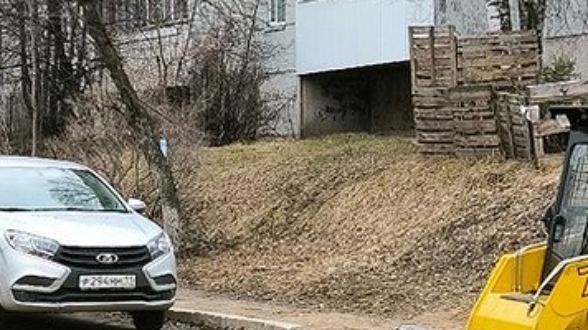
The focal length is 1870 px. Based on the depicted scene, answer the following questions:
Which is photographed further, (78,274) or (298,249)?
(298,249)

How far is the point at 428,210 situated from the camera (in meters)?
26.7

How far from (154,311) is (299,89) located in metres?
23.6

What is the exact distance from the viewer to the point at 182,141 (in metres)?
29.4

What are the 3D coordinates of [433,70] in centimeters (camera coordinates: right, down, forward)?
(221, -151, 2968)

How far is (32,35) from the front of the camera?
3705cm

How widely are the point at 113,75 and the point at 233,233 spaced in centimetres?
336

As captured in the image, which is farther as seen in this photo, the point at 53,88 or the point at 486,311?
the point at 53,88

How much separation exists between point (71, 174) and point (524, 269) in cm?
847

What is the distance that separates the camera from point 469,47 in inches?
1133

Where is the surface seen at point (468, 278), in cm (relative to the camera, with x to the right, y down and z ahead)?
(216, 140, 2312)

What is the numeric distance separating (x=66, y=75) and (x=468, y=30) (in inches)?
317

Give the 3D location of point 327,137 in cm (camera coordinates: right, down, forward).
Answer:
(70, -56, 3891)

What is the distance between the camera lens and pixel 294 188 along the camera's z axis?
3157 centimetres

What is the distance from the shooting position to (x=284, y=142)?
126 ft

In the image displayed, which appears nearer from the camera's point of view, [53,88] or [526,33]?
[526,33]

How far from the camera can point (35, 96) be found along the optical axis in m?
36.6

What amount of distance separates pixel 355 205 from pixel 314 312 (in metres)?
7.20

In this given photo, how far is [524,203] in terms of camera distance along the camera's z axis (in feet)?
81.1

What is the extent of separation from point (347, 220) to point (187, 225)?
2.63 m

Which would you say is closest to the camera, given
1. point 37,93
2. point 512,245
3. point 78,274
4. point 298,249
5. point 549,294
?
point 549,294

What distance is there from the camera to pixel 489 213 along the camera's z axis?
25.0m

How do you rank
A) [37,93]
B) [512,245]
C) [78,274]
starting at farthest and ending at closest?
1. [37,93]
2. [512,245]
3. [78,274]
